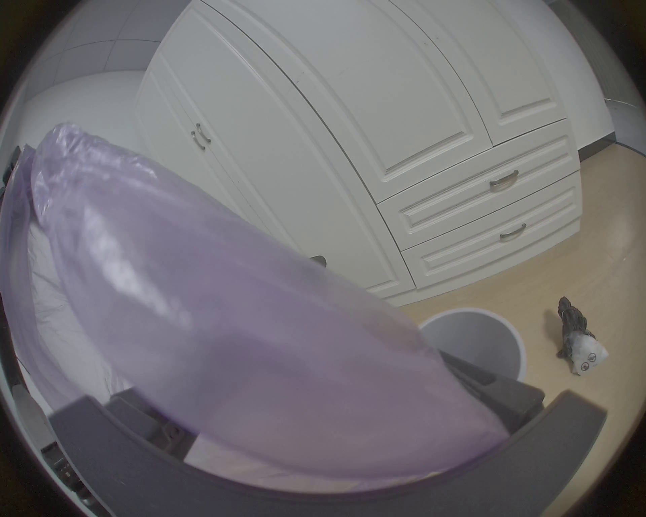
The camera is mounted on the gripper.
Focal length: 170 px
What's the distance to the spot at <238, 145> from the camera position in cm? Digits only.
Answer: 51.4
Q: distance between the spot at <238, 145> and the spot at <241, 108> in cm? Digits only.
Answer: 13.0
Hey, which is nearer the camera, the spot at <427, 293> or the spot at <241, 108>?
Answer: spot at <241, 108>
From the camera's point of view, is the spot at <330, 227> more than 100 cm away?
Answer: no
